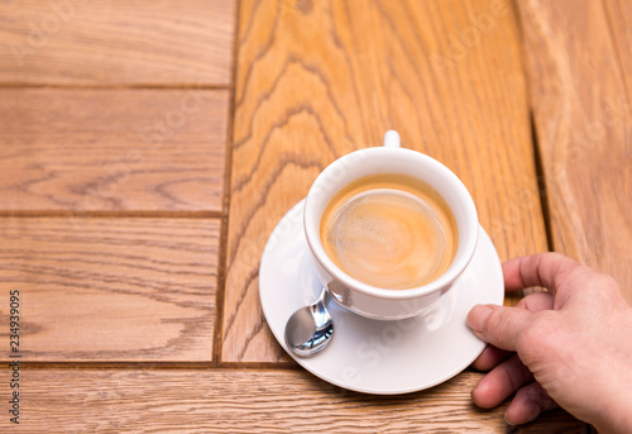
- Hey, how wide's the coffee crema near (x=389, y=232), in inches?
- 3.1 inches
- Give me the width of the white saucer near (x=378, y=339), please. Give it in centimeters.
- 12.8 centimeters
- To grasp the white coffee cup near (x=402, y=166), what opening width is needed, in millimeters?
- 91 millimeters
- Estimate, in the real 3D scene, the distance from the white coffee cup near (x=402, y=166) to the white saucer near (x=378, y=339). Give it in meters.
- 0.097 meters
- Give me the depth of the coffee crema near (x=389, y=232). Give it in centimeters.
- 48.7 centimeters
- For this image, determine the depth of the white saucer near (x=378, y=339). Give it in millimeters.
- 473 millimeters
